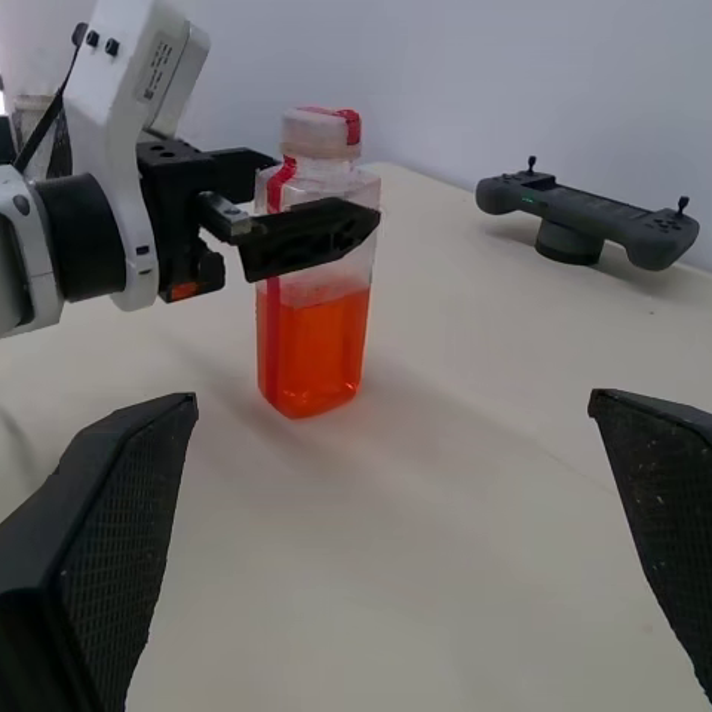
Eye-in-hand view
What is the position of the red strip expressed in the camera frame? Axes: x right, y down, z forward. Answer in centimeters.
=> [-2.8, -7.8, 26.8]
